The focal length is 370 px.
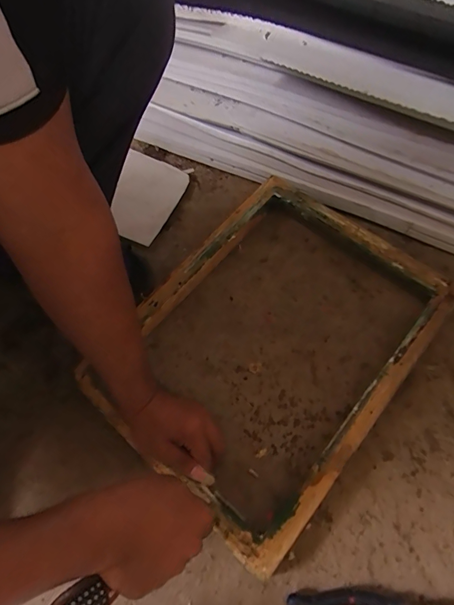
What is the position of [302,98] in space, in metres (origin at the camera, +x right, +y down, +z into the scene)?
(0.115, -0.309, 0.548)

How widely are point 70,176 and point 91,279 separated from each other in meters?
0.09

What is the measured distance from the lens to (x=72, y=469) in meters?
0.50

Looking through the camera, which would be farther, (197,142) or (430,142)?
(197,142)

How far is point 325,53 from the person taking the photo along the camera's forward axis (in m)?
0.46

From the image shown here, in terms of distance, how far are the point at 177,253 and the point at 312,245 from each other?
22.7 centimetres

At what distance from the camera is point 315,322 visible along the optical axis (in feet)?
1.80

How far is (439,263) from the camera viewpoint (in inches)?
21.81

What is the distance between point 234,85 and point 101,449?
583 mm

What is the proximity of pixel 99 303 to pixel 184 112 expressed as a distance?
44.2 centimetres

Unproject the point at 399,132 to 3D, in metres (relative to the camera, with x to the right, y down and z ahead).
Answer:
(0.246, -0.241, 0.508)

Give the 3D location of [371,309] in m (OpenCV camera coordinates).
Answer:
(0.219, 0.010, 0.545)

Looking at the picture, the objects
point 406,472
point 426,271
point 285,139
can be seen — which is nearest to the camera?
point 406,472

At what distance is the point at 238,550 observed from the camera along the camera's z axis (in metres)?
0.41

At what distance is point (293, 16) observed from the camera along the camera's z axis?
0.46m

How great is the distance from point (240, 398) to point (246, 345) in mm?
78

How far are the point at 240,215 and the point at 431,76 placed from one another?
12.11 inches

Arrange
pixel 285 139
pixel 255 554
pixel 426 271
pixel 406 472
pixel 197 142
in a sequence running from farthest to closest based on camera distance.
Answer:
pixel 197 142 > pixel 285 139 > pixel 426 271 > pixel 406 472 > pixel 255 554

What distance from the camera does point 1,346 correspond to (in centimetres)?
57.1

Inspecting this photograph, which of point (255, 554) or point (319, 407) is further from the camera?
point (319, 407)

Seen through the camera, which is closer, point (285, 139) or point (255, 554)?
point (255, 554)

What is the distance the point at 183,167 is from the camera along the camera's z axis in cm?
70.0

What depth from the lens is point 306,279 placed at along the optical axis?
22.92 inches
